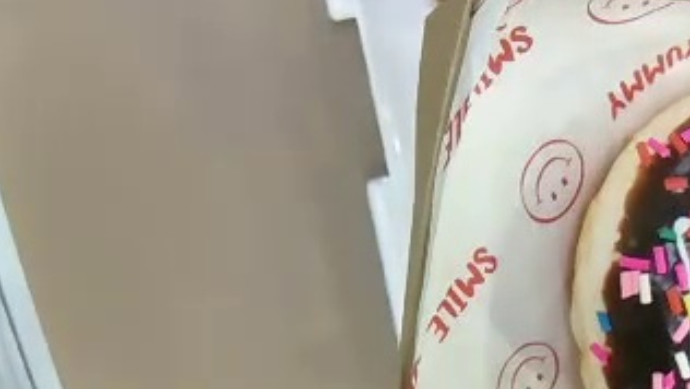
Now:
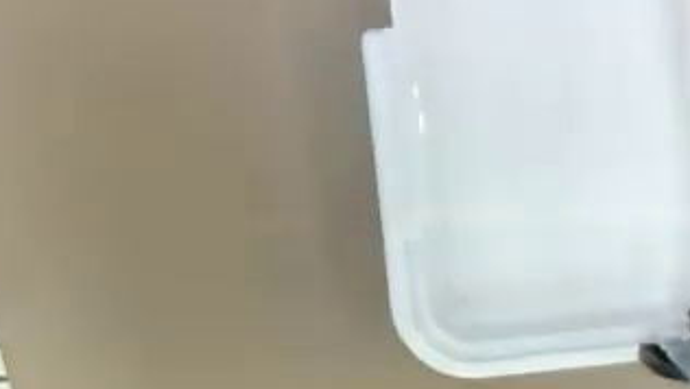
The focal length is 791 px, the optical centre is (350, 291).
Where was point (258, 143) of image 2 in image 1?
[287, 268]
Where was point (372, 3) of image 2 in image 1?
[366, 151]
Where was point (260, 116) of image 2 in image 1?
[287, 247]
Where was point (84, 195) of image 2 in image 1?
[148, 320]
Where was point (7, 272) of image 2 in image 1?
[87, 385]
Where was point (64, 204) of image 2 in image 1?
[132, 328]
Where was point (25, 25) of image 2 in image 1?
[82, 187]
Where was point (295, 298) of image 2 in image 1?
[327, 383]
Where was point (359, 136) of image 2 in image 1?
[365, 255]
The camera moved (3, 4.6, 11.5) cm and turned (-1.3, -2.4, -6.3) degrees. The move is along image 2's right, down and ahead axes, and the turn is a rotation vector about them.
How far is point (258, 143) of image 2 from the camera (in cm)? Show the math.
In image 1: (287, 268)
Lens distortion: small
Without the rotation = (287, 268) rotated by (1.3, 2.4, 6.3) degrees = (324, 245)
Disparity in y = 245 − 143 = 102 px
Pixels from centre = 245 − 291 = -46 px
Depth = (focal length × move down − pixels from centre × move ahead) ÷ disparity = (791 × 4.6 − (-46) × 11.5) ÷ 102 = (3638.6 − (-529)) ÷ 102 = 4167.6 ÷ 102 = 40.9 cm
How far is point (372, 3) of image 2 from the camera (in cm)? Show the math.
In image 1: (366, 151)
Lens distortion: too large to triangulate
Depth by eye ≈ 37.6 cm
